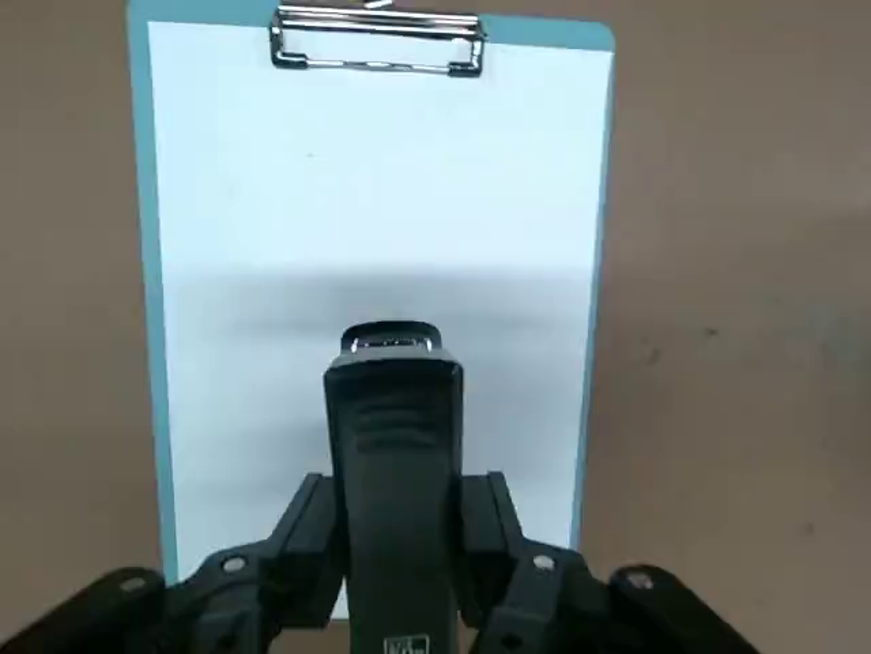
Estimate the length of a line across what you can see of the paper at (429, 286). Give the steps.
Real span ≈ 20.9 cm
Edge pixels: (164, 300), (592, 279)
Span in the image = √((592 - 164)² + (300 - 279)²) = 429 px
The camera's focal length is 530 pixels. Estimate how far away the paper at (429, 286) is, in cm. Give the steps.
Distance from the camera = focal length · real span / span in the image = 530 · 20.9 / 429 = 25.8 cm
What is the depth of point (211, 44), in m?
0.232
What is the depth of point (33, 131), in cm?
23.3
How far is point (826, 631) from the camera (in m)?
0.320
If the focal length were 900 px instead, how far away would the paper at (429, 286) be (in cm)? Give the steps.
Distance from the camera = focal length · real span / span in the image = 900 · 20.9 / 429 = 43.8 cm
